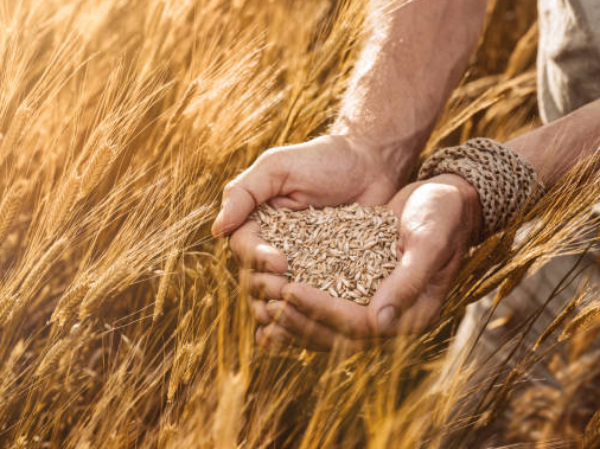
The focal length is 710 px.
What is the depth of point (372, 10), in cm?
54.7
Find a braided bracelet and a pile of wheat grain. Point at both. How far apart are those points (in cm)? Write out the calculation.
Braided bracelet: pixel (490, 179), depth: about 48.7 cm
Pile of wheat grain: pixel (334, 247), depth: about 51.6 cm
Gap in the image plane: about 11.3 cm
Depth gap = 51.6 - 48.7 = 2.9 cm
Distance = sqrt(gap in the image plane^2 + depth gap^2) = sqrt(11.3^2 + 2.9^2) = 11.7 cm
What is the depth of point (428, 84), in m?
0.565
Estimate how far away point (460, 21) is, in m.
0.575
